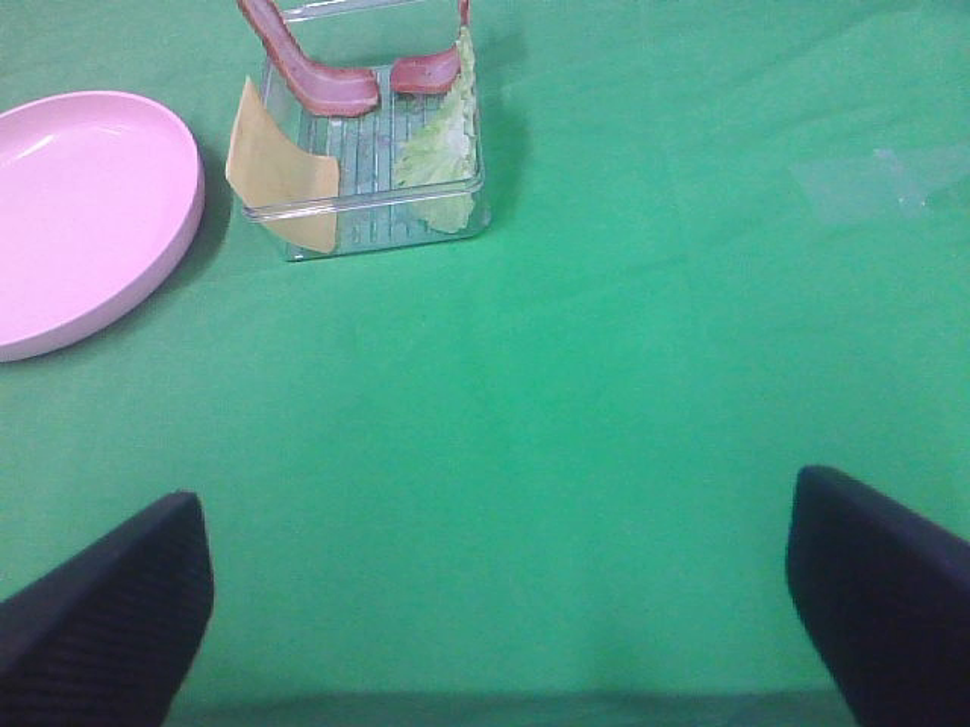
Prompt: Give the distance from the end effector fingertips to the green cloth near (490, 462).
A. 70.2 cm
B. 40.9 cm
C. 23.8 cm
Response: C.

